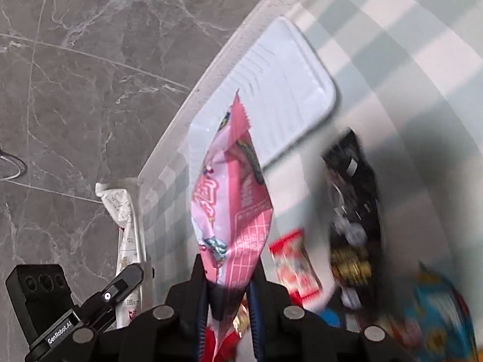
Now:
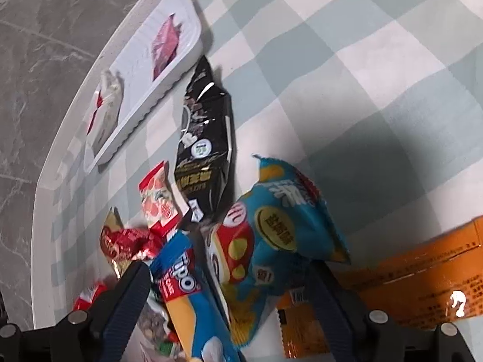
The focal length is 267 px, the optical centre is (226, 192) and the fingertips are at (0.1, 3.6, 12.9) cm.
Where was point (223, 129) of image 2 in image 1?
[375, 216]
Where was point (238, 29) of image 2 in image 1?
[370, 90]
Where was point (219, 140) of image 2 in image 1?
[374, 229]
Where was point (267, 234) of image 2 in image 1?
[429, 346]
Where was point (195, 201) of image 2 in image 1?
[354, 292]
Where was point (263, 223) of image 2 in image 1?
[430, 340]
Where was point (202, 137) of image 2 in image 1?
[355, 223]
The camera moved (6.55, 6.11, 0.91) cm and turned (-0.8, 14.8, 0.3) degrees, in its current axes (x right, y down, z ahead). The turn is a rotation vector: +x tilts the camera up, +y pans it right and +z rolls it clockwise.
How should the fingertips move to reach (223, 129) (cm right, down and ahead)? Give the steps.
Same point in image 1: (375, 216)
Lens distortion: large, but it mostly cancels out here
With the camera's turn undone = (375, 216) rotated by (0.8, -14.8, -0.3) degrees = (294, 210)
Shift in y = 210 − 129 = 81 px
Pixels from centre = 210 − 192 = 18 px
Depth = (focal length × move down − pixels from centre × move ahead) ÷ shift = (267 × 6.11 − 18 × 0.91) ÷ 81 = (1631.37 − 16.38) ÷ 81 = 1614.99 ÷ 81 = 19.9 cm
Right of the camera = (x − centre x) × depth ÷ focal length = (223 − 226) × 19.9 ÷ 267 = -0.2 cm
Down from the camera = (y − centre y) × depth ÷ focal length = (129 − 192) × 19.9 ÷ 267 = -4.7 cm
From the fingertips = (right, down, depth) − fingertips = (-0.2, -4.7, 19.9) − (0.1, 3.6, 12.9) = (-0.3, -8.3, 7.0) cm
Is that point where the fingertips would close? no
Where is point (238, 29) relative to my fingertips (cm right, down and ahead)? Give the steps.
Same point in image 1: (370, 90)
Lens distortion: too large to triangulate
Depth ≈ 22.6 cm
Right of the camera ≈ 1.2 cm
Down from the camera ≈ -16.0 cm
From the fingertips = (right, down, depth) − fingertips = (1.2, -16.0, 22.6) − (0.1, 3.6, 12.9) = (1.1, -19.6, 9.7) cm
Is that point where the fingertips would close? no
